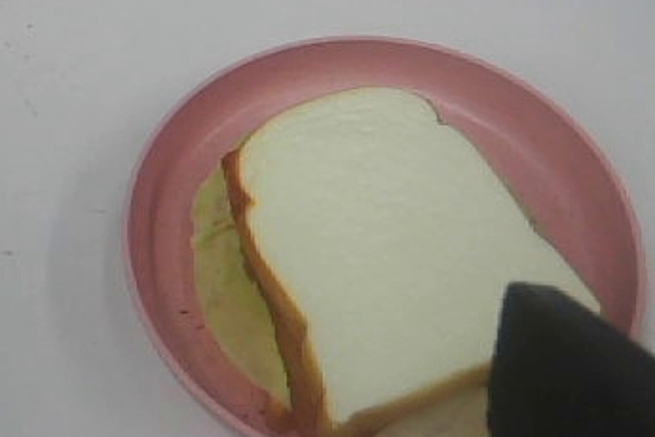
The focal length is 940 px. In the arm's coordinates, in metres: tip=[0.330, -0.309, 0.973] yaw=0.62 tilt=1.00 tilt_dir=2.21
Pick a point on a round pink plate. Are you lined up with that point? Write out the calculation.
Round pink plate: pixel (185, 166)
Spot straight below the gripper: below the picture
Gap right in the picture ≈ -0.017 m
Gap up in the picture ≈ 0.188 m
Picture right, in the arm's axes = (cos(yaw), sin(yaw)) = (cos(0.62), sin(0.62)) = (0.814, 0.581)
Picture up, in the arm's axes = (-sin(yaw), cos(yaw)) = (-0.581, 0.814)
Move = gap right × picture right + gap up × picture up = -0.017 × (0.814, 0.581) + 0.188 × (-0.581, 0.814) = (-0.123, 0.143) m
Goal = tip + move = (0.330, -0.309) + (-0.123, 0.143) = (0.207, -0.166) m
Length of the move = √((-0.123)² + 0.143²) = 0.189 m
Lined up (within 0.02 m)? 0.189 ≥ 0.02, so no
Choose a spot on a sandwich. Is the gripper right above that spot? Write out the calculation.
Sandwich: pixel (373, 240)
Spot straight below the gripper: below the picture
Gap right in the picture ≈ 0.057 m
Gap up in the picture ≈ 0.124 m
Picture right, in the arm's axes = (cos(yaw), sin(yaw)) = (cos(0.62), sin(0.62)) = (0.814, 0.581)
Picture up, in the arm's axes = (-sin(yaw), cos(yaw)) = (-0.581, 0.814)
Move = gap right × picture right + gap up × picture up = 0.057 × (0.814, 0.581) + 0.124 × (-0.581, 0.814) = (-0.026, 0.134) m
Goal = tip + move = (0.330, -0.309) + (-0.026, 0.134) = (0.304, -0.175) m
Length of the move = √((-0.026)² + 0.134²) = 0.136 m
Lined up (within 0.02 m)? 0.136 ≥ 0.02, so no
